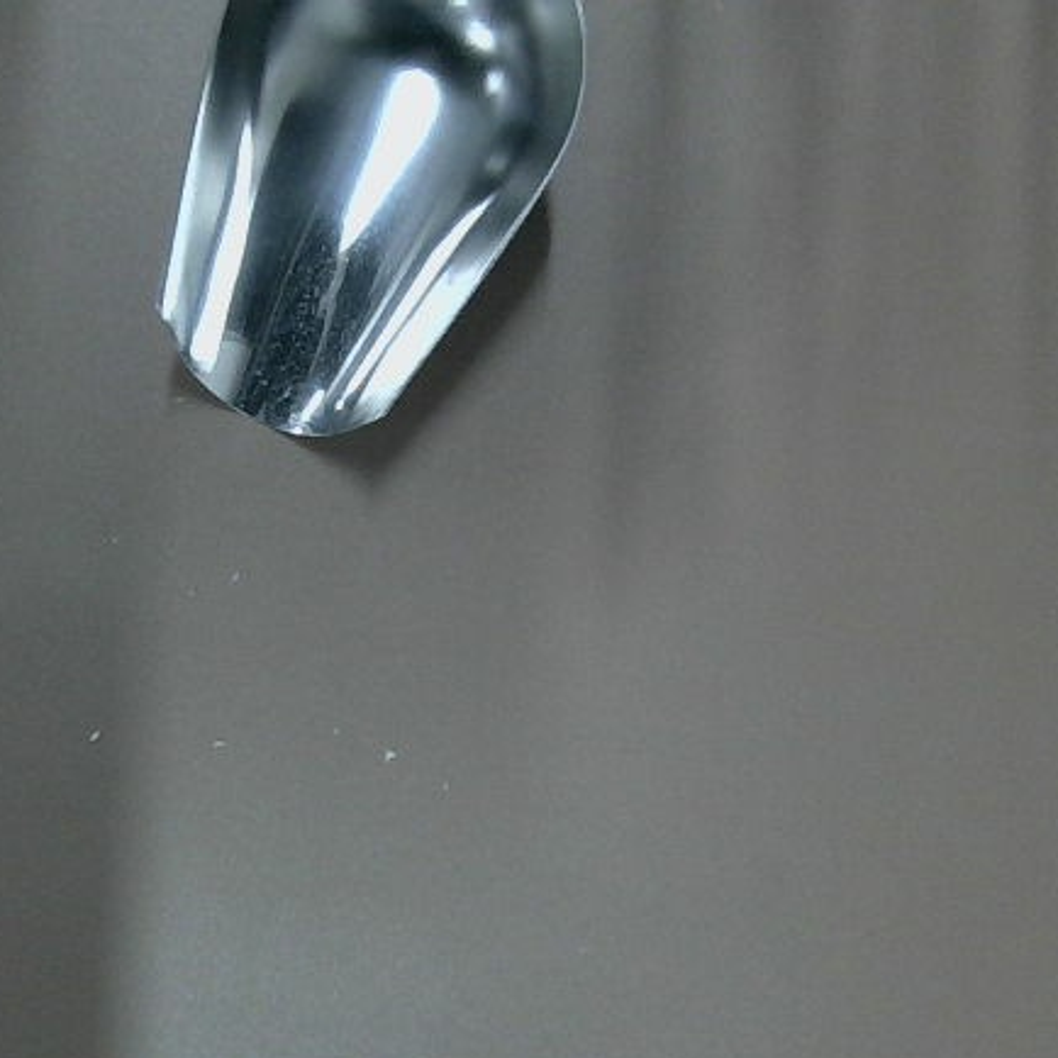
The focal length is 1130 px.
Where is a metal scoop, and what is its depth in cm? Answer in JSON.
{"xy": [381, 140], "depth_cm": 30.9}
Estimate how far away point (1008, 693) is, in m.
0.35
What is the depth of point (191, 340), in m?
0.32
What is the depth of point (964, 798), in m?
0.35
